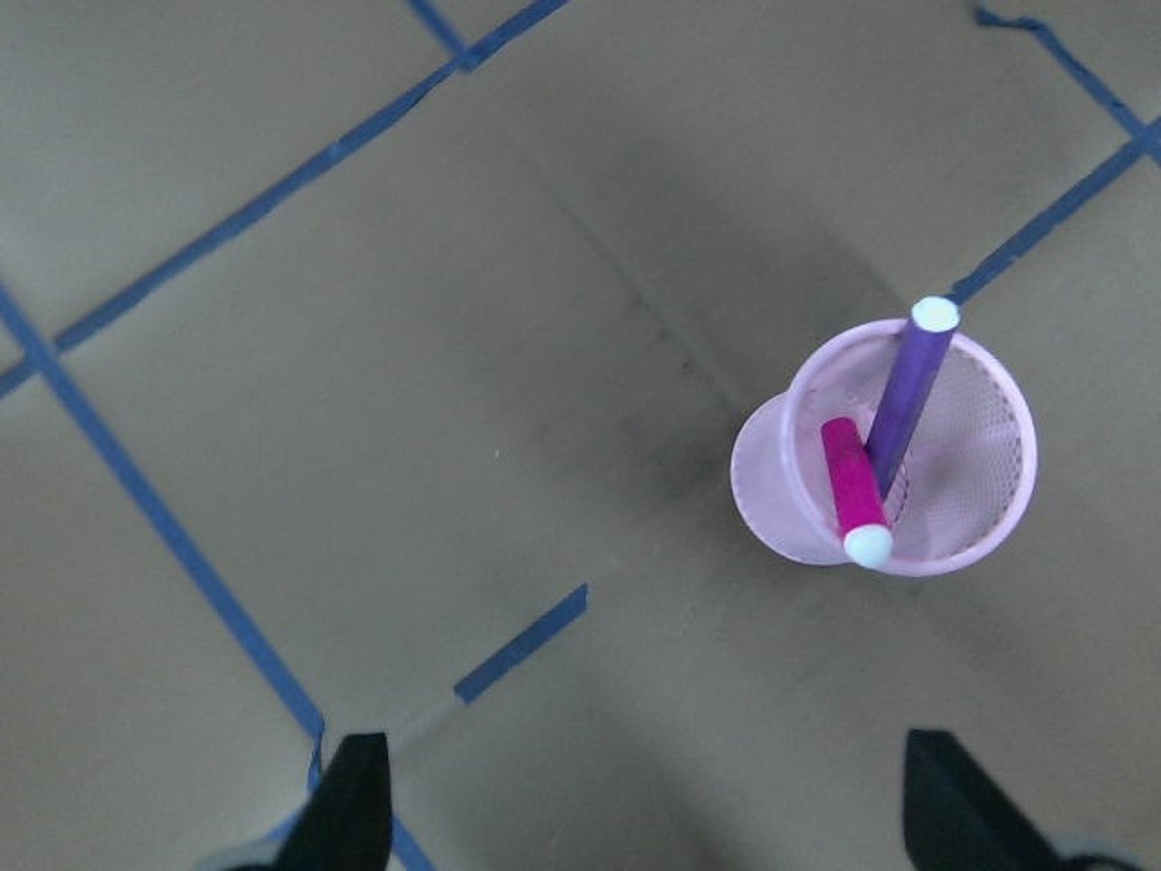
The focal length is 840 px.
Q1. If you covered the half of the photo that doesn't show the pink pen at (864, 530), which half would stay visible, left or right?
A1. Right

Q2. If we cropped this photo down to only its right half, would the pink pen at (864, 530) still be in it?
A2. Yes

Q3. Which vertical line of a 3x3 composition grid lies farther from the purple pen at (929, 331): left or right?
A3. Left

